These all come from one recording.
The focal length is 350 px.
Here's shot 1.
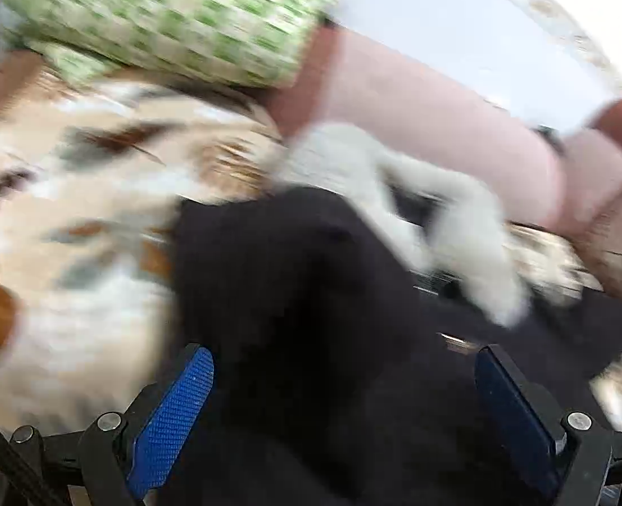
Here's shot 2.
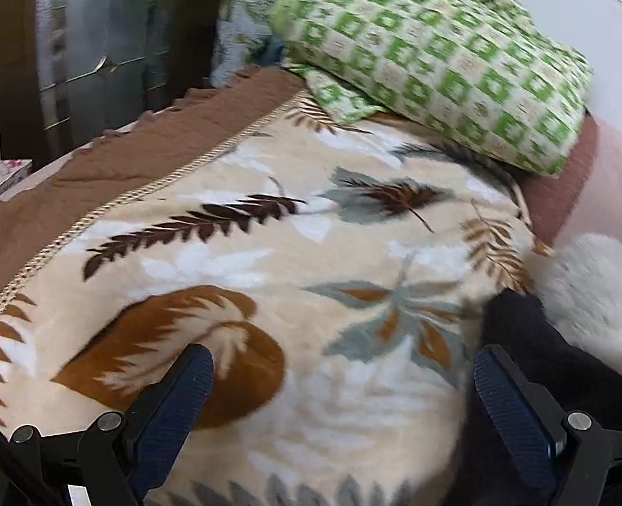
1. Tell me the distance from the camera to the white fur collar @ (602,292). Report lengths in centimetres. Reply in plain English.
Seen from the camera, the white fur collar @ (602,292) lies at a depth of 26.8 centimeters.
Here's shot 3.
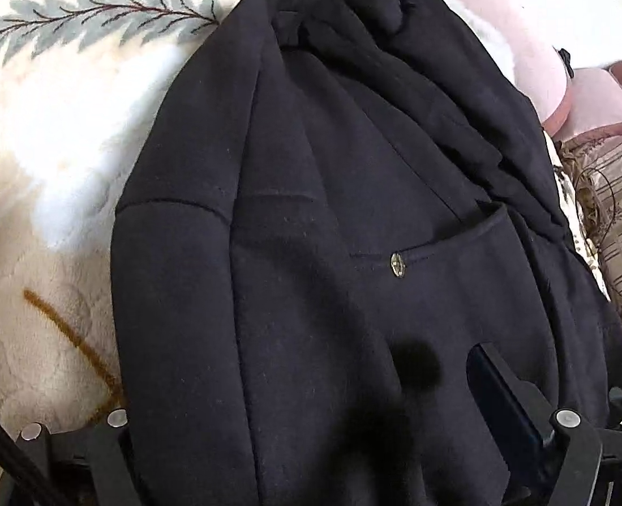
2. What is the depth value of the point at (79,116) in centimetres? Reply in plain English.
Along the camera's viewing axis, the point at (79,116) is 11.1 centimeters out.
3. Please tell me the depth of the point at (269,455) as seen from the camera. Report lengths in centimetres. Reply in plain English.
From the lens, the point at (269,455) is about 7.2 centimeters away.
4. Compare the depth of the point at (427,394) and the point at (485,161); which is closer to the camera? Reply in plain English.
The nearer to the camera, of the point at (427,394) and the point at (485,161), is the point at (427,394).
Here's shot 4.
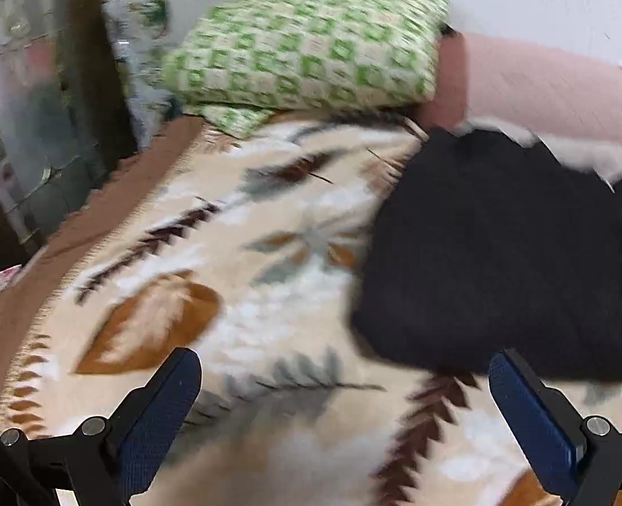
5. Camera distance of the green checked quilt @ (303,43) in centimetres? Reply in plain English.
The green checked quilt @ (303,43) sits 49.6 centimeters from the camera.
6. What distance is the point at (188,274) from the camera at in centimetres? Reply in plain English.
From the lens, the point at (188,274) is about 32.4 centimeters away.
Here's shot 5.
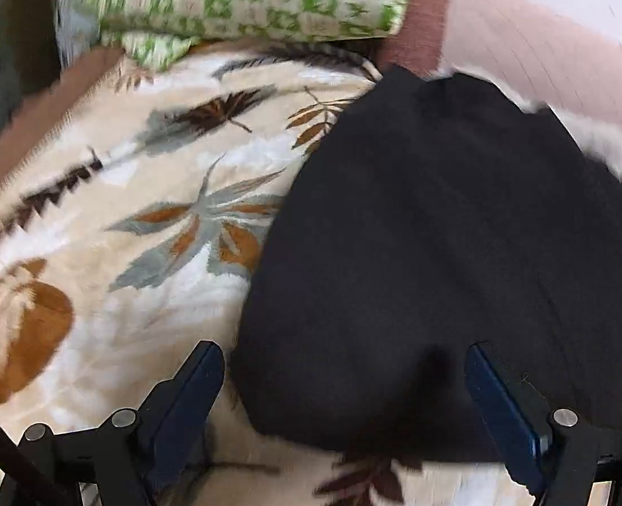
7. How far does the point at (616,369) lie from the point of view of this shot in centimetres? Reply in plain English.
From the viewpoint of this photo, the point at (616,369) is 10.2 centimeters away.
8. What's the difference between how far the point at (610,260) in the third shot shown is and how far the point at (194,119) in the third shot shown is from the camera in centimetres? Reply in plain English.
From the camera, the point at (610,260) in the third shot shown is more distant than the point at (194,119) in the third shot shown by 52.6 centimeters.
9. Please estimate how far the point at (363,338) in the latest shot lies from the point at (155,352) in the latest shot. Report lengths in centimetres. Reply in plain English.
The 3D distance between the point at (363,338) in the latest shot and the point at (155,352) in the latest shot comes to 11.6 centimeters.
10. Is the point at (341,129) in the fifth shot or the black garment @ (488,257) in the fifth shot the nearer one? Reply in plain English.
In the comparison between the point at (341,129) in the fifth shot and the black garment @ (488,257) in the fifth shot, the closer to the camera is the black garment @ (488,257) in the fifth shot.
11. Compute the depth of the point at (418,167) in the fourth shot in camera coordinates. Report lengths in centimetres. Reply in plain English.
The distance from the camera to the point at (418,167) in the fourth shot is 29.9 centimeters.
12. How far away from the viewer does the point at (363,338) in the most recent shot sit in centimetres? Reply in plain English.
The range from the camera to the point at (363,338) in the most recent shot is 13.4 centimeters.
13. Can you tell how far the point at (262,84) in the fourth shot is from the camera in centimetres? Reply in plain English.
Looking through the camera, the point at (262,84) in the fourth shot is about 55.7 centimeters away.
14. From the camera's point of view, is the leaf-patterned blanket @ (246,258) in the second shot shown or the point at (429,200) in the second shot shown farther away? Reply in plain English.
From the camera's viewpoint, the farther of the point at (429,200) in the second shot shown and the leaf-patterned blanket @ (246,258) in the second shot shown is the point at (429,200) in the second shot shown.
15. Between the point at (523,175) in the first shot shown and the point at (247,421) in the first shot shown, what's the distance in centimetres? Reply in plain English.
Measured point to point, the point at (523,175) in the first shot shown and the point at (247,421) in the first shot shown are 75.7 centimeters apart.
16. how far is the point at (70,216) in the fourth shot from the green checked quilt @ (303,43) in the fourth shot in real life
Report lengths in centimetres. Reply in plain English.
Straight-line distance, the green checked quilt @ (303,43) in the fourth shot to the point at (70,216) in the fourth shot: 46.5 centimeters.
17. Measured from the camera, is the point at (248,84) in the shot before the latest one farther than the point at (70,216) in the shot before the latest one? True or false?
True.
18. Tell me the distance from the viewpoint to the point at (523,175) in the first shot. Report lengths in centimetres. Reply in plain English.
The camera sees the point at (523,175) in the first shot at a depth of 67.0 centimeters.
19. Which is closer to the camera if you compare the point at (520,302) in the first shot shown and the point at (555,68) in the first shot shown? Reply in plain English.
The nearer to the camera, of the point at (520,302) in the first shot shown and the point at (555,68) in the first shot shown, is the point at (520,302) in the first shot shown.
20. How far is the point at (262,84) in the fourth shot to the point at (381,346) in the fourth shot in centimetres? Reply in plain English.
The distance separating the point at (262,84) in the fourth shot and the point at (381,346) in the fourth shot is roughly 50.2 centimeters.
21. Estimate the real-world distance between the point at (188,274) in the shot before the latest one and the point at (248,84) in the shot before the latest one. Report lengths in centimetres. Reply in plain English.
The point at (248,84) in the shot before the latest one lies at a distance from the point at (188,274) in the shot before the latest one of about 39.8 centimeters.
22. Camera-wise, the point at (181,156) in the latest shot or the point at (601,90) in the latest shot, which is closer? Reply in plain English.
When the point at (181,156) in the latest shot and the point at (601,90) in the latest shot are compared by distance to the camera, the closer is the point at (181,156) in the latest shot.
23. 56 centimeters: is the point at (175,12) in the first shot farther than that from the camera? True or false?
False.
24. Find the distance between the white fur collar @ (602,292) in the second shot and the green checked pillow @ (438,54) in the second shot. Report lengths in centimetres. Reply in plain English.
The segment joining the white fur collar @ (602,292) in the second shot and the green checked pillow @ (438,54) in the second shot has a length of 36.9 centimeters.
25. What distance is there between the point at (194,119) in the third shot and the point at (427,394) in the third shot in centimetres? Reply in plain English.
The direct distance between the point at (194,119) in the third shot and the point at (427,394) in the third shot works out to 12.5 centimeters.
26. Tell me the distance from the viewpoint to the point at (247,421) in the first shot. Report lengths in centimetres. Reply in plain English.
Seen from the camera, the point at (247,421) in the first shot lies at a depth of 19.9 centimeters.
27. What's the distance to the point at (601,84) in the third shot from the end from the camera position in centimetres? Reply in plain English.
Looking through the camera, the point at (601,84) in the third shot from the end is about 73.0 centimeters away.
